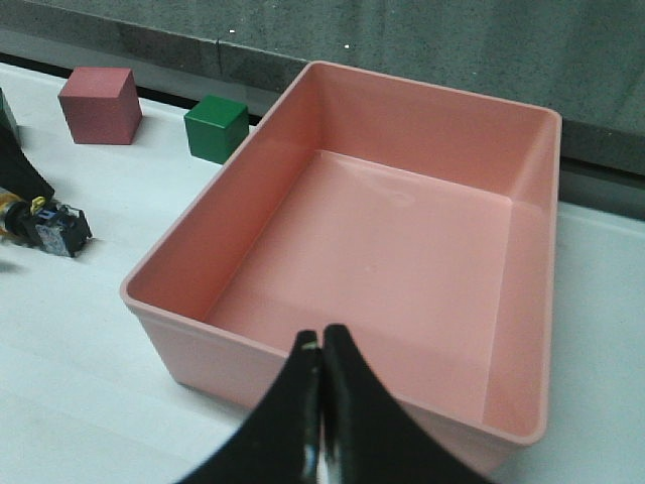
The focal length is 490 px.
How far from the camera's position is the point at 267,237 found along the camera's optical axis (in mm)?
454

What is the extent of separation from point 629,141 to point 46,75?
2.179 ft

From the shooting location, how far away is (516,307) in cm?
35.9

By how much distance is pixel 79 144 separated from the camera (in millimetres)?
545

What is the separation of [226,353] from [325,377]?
20.5 cm

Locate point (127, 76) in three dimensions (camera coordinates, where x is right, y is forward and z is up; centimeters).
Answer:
(-20.6, 53.7, 16.5)

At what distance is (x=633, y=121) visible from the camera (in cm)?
45.4

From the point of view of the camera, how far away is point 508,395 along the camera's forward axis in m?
0.305

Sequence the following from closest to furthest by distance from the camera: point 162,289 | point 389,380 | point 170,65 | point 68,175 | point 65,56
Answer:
1. point 162,289
2. point 389,380
3. point 68,175
4. point 170,65
5. point 65,56

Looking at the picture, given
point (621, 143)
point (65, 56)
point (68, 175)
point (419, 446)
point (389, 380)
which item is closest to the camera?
point (419, 446)

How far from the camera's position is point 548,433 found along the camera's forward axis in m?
0.344

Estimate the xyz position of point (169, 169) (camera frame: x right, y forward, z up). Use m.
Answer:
(-0.157, 0.523, 0.064)

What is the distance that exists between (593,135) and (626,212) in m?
0.105

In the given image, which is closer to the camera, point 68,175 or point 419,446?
point 419,446

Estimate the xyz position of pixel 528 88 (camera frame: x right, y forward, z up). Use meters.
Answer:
(0.205, 0.490, 0.139)

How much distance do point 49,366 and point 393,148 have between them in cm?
36.6

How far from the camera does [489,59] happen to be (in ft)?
1.741

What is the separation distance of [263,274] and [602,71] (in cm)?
41.4

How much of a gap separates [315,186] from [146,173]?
0.176 m

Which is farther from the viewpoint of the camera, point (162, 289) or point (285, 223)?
point (285, 223)

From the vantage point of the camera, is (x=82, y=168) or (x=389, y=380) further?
(x=82, y=168)

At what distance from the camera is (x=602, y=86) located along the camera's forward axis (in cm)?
50.1

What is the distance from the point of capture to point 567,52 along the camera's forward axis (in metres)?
0.553
